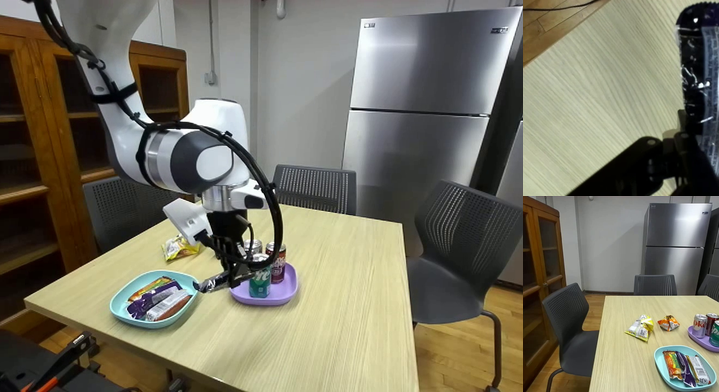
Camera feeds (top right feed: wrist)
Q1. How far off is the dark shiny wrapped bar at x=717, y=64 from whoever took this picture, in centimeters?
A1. ~12.2 centimeters.

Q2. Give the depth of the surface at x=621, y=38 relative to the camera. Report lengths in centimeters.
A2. ~27.7 centimeters.

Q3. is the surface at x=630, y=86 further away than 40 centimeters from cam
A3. No.

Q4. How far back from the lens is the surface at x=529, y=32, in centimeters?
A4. ~105.4 centimeters.

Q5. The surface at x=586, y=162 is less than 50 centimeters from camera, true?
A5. Yes.

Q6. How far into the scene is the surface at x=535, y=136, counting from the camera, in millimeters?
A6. ~346 millimeters.

